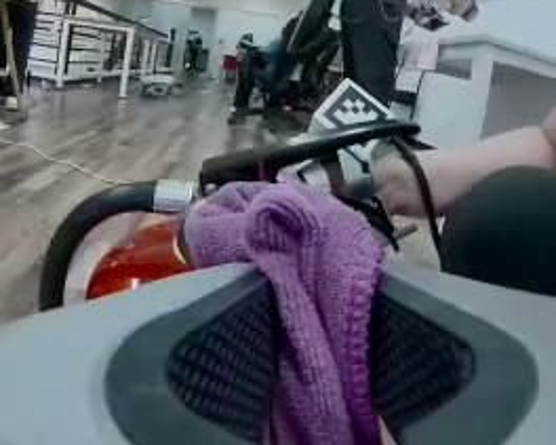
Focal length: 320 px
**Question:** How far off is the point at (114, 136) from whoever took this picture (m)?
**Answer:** Its depth is about 1.696 m.

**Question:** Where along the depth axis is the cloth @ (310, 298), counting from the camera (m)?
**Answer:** It's 0.099 m away.

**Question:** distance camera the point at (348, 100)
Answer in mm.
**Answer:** 288 mm, roughly.

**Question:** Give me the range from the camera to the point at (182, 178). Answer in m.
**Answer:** 1.355 m from the camera.

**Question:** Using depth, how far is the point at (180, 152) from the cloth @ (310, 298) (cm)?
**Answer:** It comes to 170.1 cm.

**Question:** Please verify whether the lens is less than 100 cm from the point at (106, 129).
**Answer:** No.

